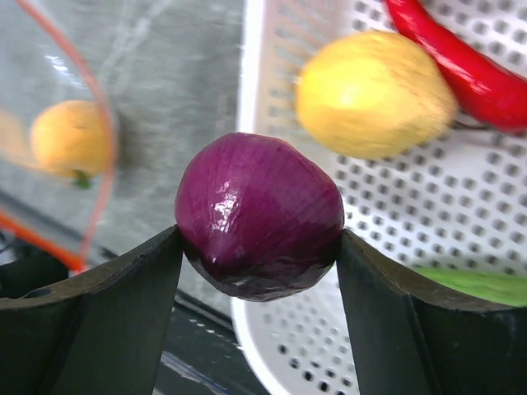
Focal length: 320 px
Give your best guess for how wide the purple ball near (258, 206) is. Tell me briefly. My estimate is 70 millimetres.
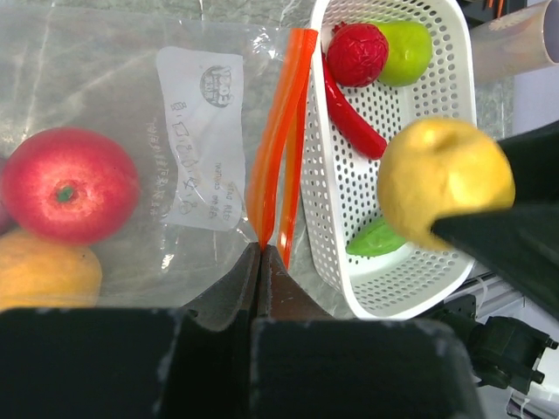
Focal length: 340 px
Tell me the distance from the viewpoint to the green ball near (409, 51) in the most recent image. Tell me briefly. Roughly 381 millimetres from the viewpoint.
